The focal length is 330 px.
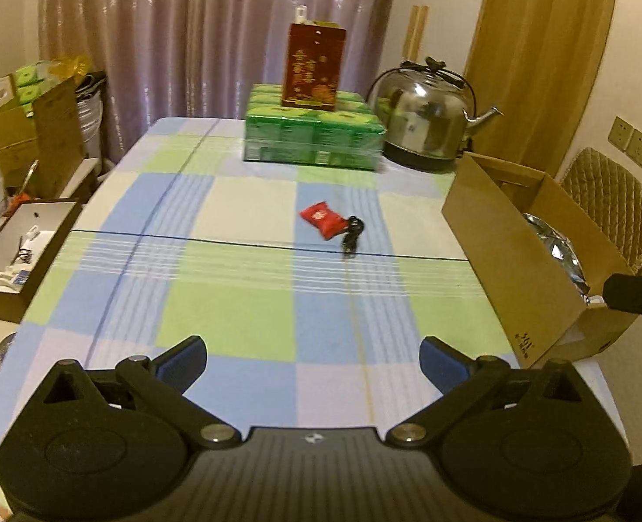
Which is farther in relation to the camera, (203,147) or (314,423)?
(203,147)

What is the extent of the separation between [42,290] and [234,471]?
1.383ft

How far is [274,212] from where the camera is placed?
48.6 cm

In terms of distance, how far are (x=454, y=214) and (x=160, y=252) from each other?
458mm

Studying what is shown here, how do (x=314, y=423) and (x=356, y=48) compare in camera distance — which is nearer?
(x=314, y=423)

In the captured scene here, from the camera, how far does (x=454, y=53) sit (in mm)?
708

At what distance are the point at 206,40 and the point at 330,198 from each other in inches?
47.30

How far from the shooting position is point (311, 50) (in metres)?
0.50

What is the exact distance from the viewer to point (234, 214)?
1.534 feet

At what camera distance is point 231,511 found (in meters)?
0.04

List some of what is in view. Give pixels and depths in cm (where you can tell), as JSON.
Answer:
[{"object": "green wrapped pack", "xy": [314, 137], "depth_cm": 56.3}, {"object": "red tin", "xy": [314, 67], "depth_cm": 51.9}, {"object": "steel kettle", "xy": [427, 115], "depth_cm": 61.9}, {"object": "black bundled cable", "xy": [352, 235]}, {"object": "small red pouch", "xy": [322, 220], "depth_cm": 46.2}]

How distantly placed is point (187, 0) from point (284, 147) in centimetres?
114.6

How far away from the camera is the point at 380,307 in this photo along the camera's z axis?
384mm

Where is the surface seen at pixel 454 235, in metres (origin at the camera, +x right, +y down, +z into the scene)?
(0.225, -0.042, 0.520)

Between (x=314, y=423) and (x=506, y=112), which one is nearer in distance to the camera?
(x=314, y=423)

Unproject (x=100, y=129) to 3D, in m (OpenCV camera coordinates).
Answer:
(-1.101, -0.663, 1.268)

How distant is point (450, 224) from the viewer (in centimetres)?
53.3

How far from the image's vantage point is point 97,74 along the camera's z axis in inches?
42.09
